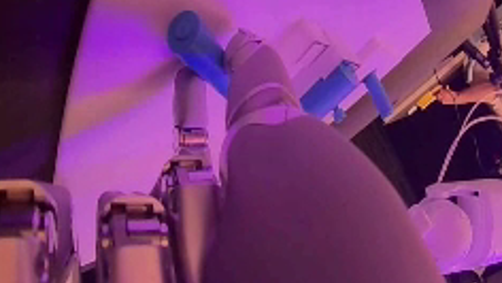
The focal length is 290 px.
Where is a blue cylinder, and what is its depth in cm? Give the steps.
Pixel: (186, 35)
Edge pixels: (187, 65), (218, 42)
Size in the image = √((218 − 187)² + (65 − 42)²) = 39 px
Actual size ≈ 1.4 cm
Depth = focal length × actual size ÷ size in the image = 290 × 1.4 ÷ 39 = 10.4 cm
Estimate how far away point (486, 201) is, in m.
0.336
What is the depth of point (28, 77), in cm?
8.4
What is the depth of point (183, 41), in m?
0.101
